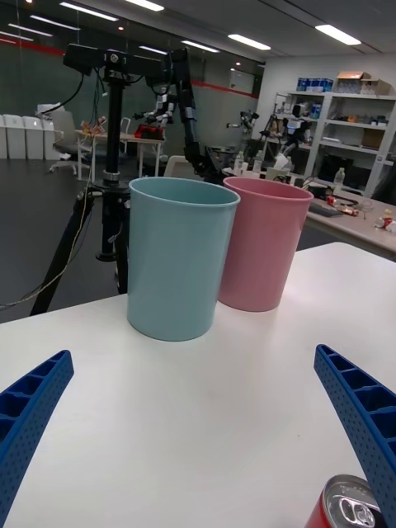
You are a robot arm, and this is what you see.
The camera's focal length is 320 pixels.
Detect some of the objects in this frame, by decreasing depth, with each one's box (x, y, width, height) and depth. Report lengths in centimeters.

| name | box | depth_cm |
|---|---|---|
| white metal shelf | [320, 140, 59, 15] | 683.6 |
| white metal shelf | [326, 120, 61, 11] | 678.1 |
| cardboard box | [361, 129, 23, 20] | 646.3 |
| cardboard box | [333, 71, 60, 25] | 635.2 |
| office chair | [50, 111, 42, 64] | 563.1 |
| clear plastic bottle | [252, 150, 12, 25] | 297.0 |
| clear plastic bottle | [233, 150, 11, 27] | 258.9 |
| clear plastic bottle | [333, 167, 12, 26] | 243.3 |
| office chair | [163, 156, 40, 26] | 193.6 |
| black tripod | [31, 65, 100, 250] | 84.2 |
| pink bin | [219, 177, 95, 135] | 53.0 |
| light blue bin | [127, 177, 113, 164] | 42.3 |
| red soda can | [305, 475, 82, 53] | 21.7 |

